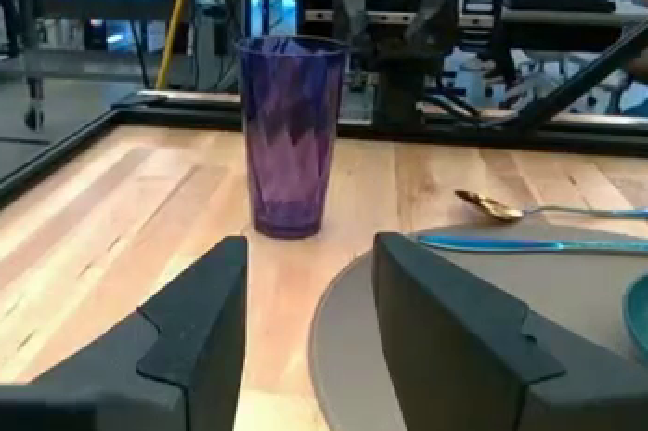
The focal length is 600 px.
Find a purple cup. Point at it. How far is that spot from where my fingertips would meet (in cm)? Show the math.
Where the fingertips would meet: pixel (315, 266), depth ≈ 11.0 cm
Purple cup: pixel (294, 64), depth ≈ 44.9 cm
Ahead = object depth − fingertip depth = 44.9 − 11.0 = 33.9 cm
Right of the fingertips ≈ 1.6 cm
Down from the fingertips ≈ -9.1 cm
Total distance = √(ahead² + right² + down²) = √(33.9² + 1.6² + (-9.1)²) = 35.1 cm
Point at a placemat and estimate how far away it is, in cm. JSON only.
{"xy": [570, 285], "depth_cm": 44.4}
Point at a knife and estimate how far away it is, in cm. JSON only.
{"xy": [487, 246], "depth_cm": 49.7}
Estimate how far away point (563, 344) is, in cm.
6.5
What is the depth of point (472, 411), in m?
0.069
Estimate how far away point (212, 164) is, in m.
0.674
